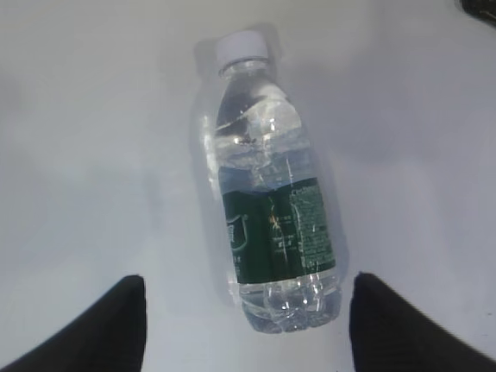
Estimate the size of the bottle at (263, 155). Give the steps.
Actual size ≈ 17.6 cm
Edges: (240, 32), (297, 330)
Apparent size = √((297 − 240)² + (330 − 32)²) = 303 px
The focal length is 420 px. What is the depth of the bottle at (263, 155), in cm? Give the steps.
Distance = focal length × actual size / apparent size = 420 × 17.6 / 303 = 24.4 cm
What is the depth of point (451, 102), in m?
0.291
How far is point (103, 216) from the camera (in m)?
0.295
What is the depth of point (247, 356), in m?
0.286
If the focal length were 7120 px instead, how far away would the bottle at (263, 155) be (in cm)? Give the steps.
Distance = focal length × actual size / apparent size = 7120 × 17.6 / 303 = 413.6 cm
